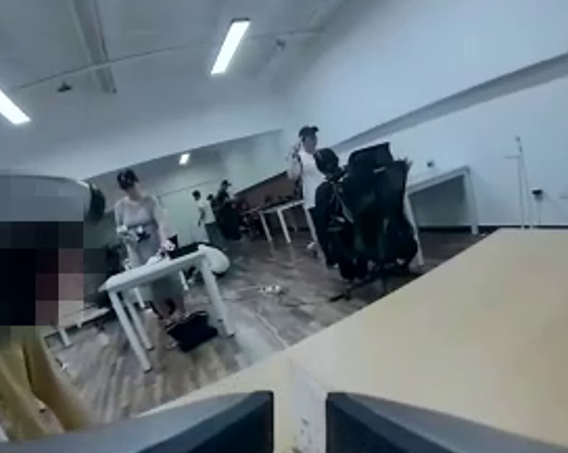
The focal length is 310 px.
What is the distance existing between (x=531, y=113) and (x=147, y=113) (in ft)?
17.032

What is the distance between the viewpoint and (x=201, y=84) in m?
5.154

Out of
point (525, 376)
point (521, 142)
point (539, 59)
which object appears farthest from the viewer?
point (521, 142)

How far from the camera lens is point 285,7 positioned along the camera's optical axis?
3742 millimetres

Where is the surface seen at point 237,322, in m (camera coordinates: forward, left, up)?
(2.822, 0.438, -0.889)

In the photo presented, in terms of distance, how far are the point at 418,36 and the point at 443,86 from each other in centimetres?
60.5

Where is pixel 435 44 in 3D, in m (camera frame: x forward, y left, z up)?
(2.745, -1.496, 1.835)

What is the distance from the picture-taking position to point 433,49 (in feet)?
9.123

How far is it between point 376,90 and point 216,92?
2881 mm

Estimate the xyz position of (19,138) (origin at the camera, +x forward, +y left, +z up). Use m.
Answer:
(4.078, 4.152, 1.426)

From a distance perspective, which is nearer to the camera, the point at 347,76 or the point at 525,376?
the point at 525,376

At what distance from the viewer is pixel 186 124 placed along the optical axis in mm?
5141

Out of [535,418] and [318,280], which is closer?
[535,418]

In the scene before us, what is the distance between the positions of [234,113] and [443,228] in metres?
3.934

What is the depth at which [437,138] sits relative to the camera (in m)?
3.225

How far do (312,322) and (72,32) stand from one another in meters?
4.206

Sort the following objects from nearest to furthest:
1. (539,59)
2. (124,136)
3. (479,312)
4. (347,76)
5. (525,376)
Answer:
(525,376) < (479,312) < (539,59) < (347,76) < (124,136)

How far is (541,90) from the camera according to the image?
2061 mm

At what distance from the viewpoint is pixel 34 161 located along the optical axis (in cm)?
422.7

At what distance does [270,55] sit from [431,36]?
2901 mm

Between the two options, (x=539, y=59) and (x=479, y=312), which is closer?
(x=479, y=312)

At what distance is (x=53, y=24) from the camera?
2.794m

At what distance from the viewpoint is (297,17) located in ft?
13.178
